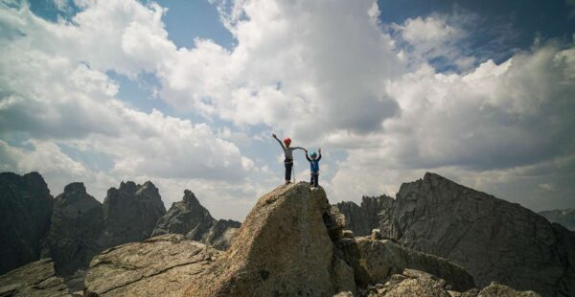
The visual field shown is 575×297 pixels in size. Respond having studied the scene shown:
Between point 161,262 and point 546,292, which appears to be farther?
point 546,292

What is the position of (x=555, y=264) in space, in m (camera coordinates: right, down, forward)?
(69.91, 30.39, 76.12)

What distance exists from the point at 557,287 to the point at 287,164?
90.5 m

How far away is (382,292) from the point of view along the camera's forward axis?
14.8 metres

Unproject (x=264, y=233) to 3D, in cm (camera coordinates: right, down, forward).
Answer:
(-116, 421, 1447)

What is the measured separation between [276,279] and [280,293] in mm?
634

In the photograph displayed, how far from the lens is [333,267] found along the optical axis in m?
16.1

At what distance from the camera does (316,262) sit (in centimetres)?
1527

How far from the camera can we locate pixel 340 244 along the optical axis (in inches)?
729

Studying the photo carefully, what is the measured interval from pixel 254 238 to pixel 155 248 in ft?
43.6

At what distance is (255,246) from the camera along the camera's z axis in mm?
14031

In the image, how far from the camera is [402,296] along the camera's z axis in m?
13.3

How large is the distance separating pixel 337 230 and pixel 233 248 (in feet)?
23.7

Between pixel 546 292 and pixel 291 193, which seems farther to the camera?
pixel 546 292

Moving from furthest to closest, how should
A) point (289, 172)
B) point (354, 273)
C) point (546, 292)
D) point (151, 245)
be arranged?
point (546, 292) → point (151, 245) → point (289, 172) → point (354, 273)

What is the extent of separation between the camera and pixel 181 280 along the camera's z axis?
60.2 ft

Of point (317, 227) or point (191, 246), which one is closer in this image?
point (317, 227)

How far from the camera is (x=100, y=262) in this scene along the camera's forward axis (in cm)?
2256

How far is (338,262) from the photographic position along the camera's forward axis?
1641 centimetres

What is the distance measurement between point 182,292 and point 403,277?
11853 millimetres

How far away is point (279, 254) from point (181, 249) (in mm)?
12045

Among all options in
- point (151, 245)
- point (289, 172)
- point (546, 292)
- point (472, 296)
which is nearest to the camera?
point (472, 296)

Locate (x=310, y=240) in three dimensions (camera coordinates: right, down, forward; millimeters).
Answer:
(1213, 4981, 15711)
